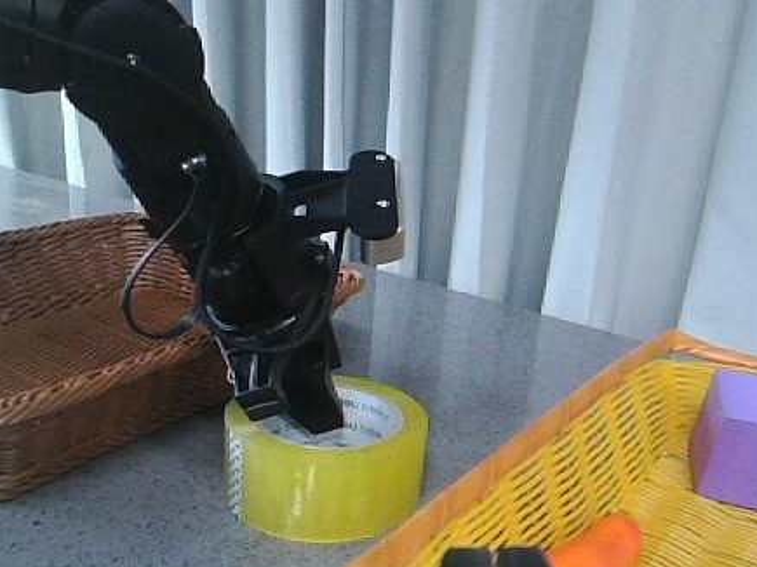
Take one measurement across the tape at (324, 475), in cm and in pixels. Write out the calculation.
True size ≈ 10.6 cm
Edge pixels: (225, 459), (425, 459)
Apparent size = 425 - 225 = 200 px
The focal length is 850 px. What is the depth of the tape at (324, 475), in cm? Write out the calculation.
Depth = focal length · true size / apparent size = 850 · 10.6 / 200 = 45.0 cm
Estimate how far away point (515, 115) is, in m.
0.790
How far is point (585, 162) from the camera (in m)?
0.770
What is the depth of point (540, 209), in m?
0.822
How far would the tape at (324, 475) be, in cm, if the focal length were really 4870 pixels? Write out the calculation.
Depth = focal length · true size / apparent size = 4870 · 10.6 / 200 = 258.1 cm
